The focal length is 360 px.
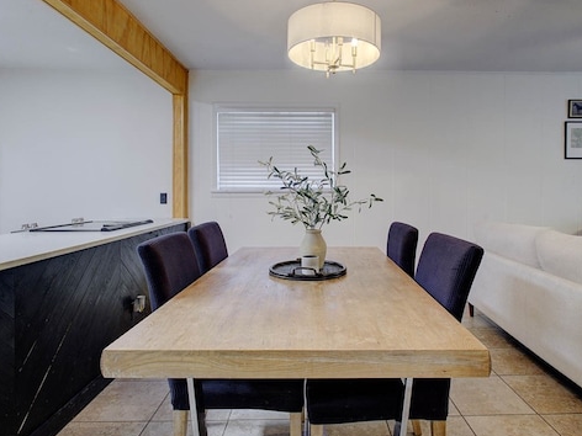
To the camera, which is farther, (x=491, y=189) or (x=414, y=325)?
(x=491, y=189)

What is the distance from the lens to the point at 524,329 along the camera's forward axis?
230 centimetres

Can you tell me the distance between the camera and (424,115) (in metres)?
3.65

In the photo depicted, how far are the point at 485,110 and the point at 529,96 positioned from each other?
50 cm

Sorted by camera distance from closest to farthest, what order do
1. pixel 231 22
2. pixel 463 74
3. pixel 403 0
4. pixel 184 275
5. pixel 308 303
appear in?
pixel 308 303 → pixel 184 275 → pixel 403 0 → pixel 231 22 → pixel 463 74

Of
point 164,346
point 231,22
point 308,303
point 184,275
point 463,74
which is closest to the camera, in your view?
point 164,346

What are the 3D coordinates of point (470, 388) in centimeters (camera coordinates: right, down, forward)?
(107, 102, 212)

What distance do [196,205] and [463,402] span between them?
2.91 metres

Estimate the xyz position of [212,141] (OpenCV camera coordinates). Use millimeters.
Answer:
(-790, -798, 3766)

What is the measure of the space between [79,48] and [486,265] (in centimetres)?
381

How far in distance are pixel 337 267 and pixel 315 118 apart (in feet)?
7.30

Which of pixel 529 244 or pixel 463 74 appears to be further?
pixel 463 74

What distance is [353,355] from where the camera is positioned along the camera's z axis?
93 cm

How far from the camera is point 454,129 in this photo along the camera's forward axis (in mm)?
3656

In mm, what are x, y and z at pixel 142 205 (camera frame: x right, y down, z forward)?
(-1488, -138, 3796)

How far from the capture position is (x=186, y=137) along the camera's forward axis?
12.3 ft

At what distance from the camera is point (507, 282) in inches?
97.2

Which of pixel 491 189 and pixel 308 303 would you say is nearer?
pixel 308 303

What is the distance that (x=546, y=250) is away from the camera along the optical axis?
2083 mm

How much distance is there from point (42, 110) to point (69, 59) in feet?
2.14

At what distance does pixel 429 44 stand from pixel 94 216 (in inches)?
140

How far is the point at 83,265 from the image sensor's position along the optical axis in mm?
2141

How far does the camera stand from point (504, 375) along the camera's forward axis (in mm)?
2248
